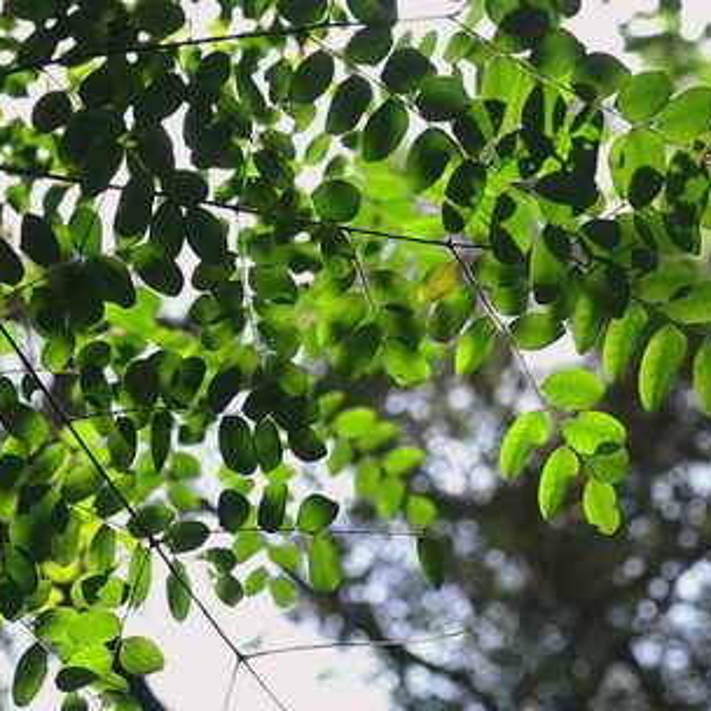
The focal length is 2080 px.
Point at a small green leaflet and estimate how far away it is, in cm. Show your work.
Position in the image: (660, 366)
Edges: (646, 408), (672, 326)
Size in the image = √((672 - 646)² + (408 - 326)²) = 86 px
Physical size ≈ 3.3 cm
Depth = focal length × physical size / size in the image = 2080 × 3.3 / 86 = 79.8 cm
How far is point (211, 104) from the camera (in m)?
0.815
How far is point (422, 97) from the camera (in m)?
0.782
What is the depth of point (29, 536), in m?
0.821
